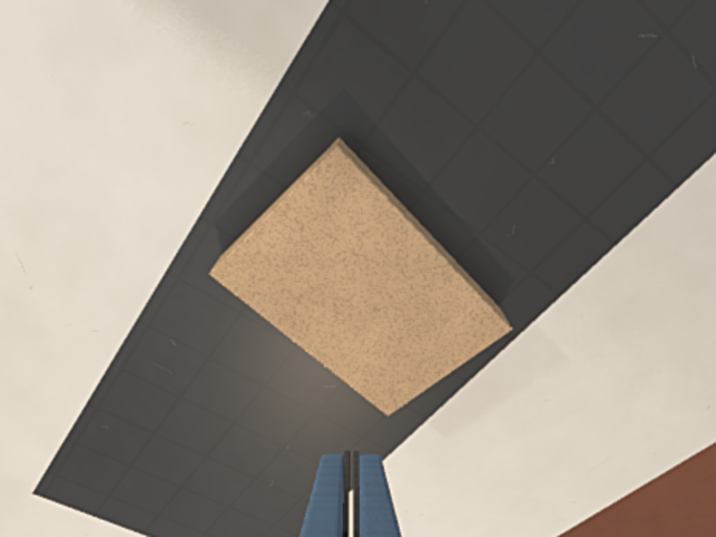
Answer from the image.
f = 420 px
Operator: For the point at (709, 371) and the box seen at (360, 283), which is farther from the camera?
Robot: the point at (709, 371)
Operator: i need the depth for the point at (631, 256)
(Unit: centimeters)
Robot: 28 cm
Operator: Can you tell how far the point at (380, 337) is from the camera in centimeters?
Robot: 27 cm
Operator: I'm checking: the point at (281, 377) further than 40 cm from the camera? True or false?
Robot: false
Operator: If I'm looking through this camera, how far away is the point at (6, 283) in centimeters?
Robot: 28 cm
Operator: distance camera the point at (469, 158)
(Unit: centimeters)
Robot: 25 cm
